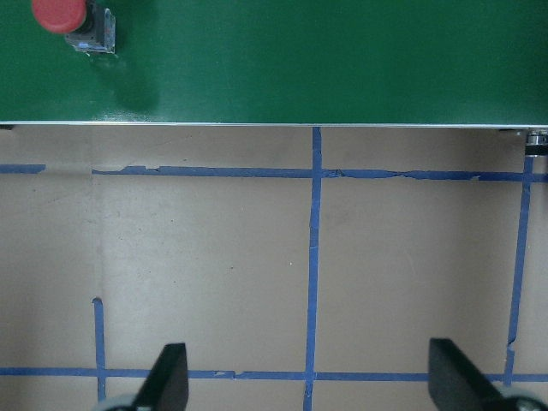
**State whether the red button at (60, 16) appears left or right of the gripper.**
Left.

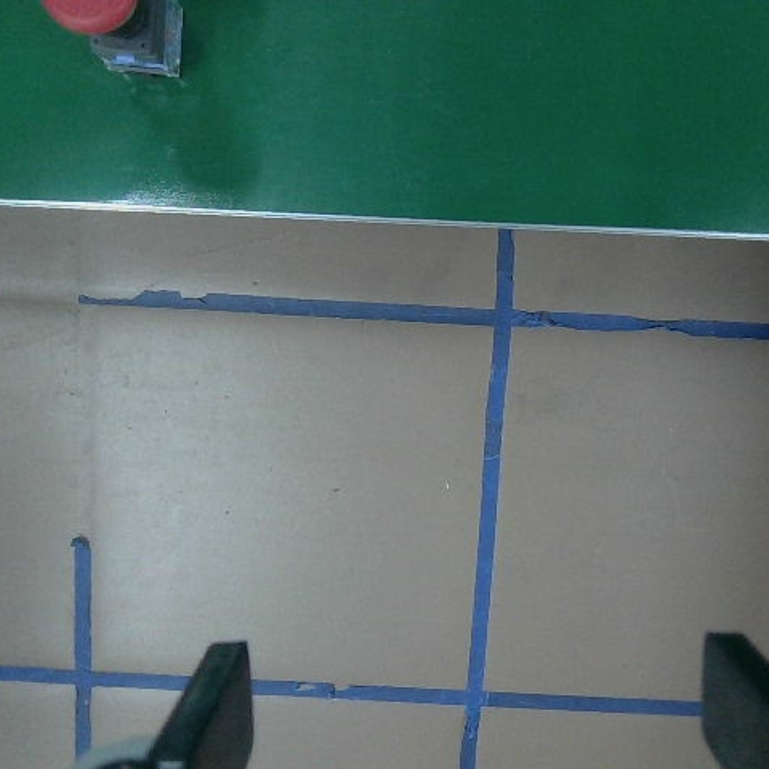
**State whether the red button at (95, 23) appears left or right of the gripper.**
Left.

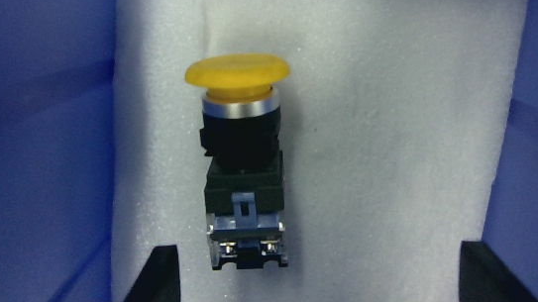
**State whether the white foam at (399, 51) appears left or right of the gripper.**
Right.

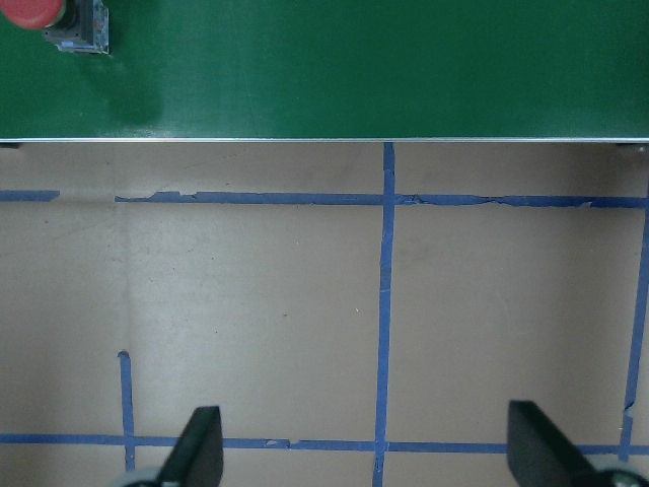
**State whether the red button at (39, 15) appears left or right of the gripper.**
Left.

